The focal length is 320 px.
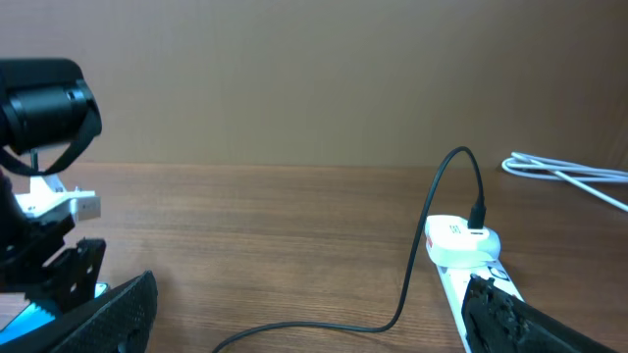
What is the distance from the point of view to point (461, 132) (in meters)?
0.60

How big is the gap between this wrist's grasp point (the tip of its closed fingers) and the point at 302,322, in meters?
0.24

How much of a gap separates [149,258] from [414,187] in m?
0.42

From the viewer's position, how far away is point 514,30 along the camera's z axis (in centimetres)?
51.6

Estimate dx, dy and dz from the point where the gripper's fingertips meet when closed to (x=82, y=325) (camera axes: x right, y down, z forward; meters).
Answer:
(-0.047, -0.004, -0.030)

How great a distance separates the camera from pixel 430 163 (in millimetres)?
628

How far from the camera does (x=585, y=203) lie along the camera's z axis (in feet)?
1.63

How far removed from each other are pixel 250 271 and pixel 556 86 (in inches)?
23.20

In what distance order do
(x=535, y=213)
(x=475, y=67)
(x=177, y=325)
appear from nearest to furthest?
(x=177, y=325) → (x=535, y=213) → (x=475, y=67)

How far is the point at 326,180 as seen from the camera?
1.918ft

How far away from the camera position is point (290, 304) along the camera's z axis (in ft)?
1.07

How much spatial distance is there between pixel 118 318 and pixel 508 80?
0.65 metres

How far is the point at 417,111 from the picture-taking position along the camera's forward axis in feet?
1.93

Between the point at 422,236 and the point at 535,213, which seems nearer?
the point at 422,236

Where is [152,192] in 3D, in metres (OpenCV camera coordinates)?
(-0.278, 0.030, 0.558)

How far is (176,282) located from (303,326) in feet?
0.52

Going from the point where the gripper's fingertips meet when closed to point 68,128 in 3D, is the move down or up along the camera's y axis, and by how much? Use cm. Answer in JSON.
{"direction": "up", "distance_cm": 7.3}

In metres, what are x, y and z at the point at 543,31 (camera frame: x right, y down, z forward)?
(0.378, -0.234, 0.512)

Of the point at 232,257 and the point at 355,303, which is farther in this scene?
the point at 232,257

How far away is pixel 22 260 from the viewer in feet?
0.74

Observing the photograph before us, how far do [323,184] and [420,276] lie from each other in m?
0.25

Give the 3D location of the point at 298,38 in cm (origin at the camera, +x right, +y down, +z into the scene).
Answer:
(-2.0, -23.6, 54.7)

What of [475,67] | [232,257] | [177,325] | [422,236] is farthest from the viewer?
[475,67]

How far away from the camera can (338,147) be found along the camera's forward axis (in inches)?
24.82

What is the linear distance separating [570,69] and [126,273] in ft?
2.42

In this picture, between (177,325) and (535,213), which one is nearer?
(177,325)

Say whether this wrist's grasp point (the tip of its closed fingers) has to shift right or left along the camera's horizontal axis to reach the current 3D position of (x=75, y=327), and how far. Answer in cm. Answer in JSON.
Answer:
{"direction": "left", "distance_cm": 4.7}
